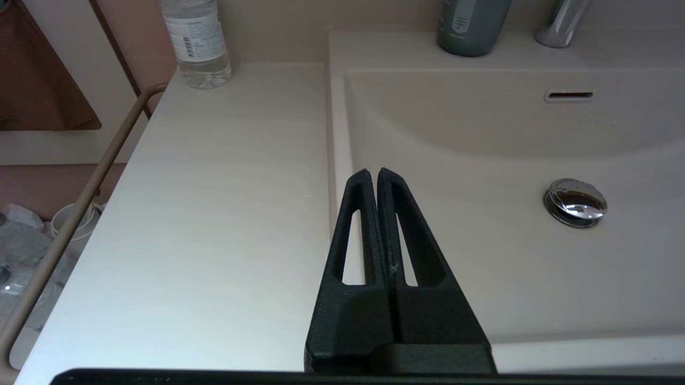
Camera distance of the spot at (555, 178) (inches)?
18.4 in

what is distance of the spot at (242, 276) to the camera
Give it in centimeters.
28.4 cm

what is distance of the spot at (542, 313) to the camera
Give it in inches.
13.4 in

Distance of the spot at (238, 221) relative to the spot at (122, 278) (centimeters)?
10.2 cm

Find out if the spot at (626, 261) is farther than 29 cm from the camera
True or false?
true

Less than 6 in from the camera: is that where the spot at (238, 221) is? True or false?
false

